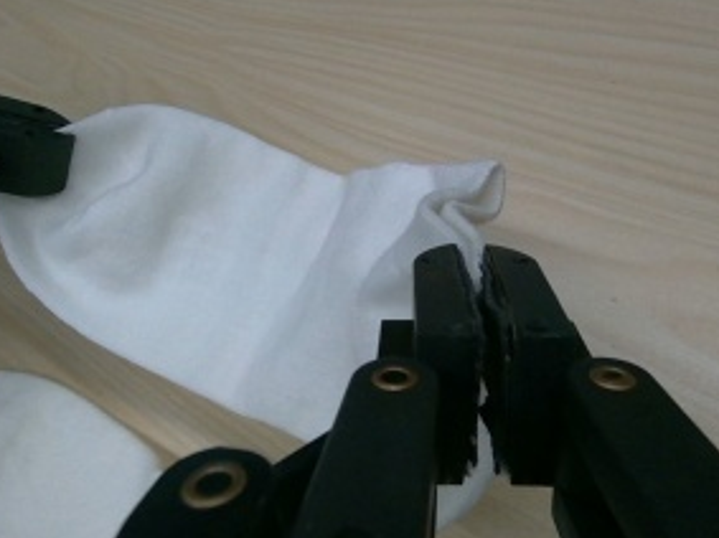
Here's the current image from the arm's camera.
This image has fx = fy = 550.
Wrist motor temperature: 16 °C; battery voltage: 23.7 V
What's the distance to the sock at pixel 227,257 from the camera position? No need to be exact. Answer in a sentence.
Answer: Measured from the camera, the sock at pixel 227,257 is 184 millimetres away.
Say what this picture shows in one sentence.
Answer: A black robotic gripper pinches the edge of a white, sock-like cloth over a light wooden surface.
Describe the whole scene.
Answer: A piece of white fabric that looks like a sock is stretched out above a pale wood-grain surface, with black gripper jaws closed on one end. Another dark gripper part is at the other end on the left. A second piece of white fabric lies in the lower left corner.
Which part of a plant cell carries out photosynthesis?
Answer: The chloroplast
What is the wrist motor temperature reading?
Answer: 16 °C
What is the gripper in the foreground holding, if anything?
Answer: White fabric, likely a sock
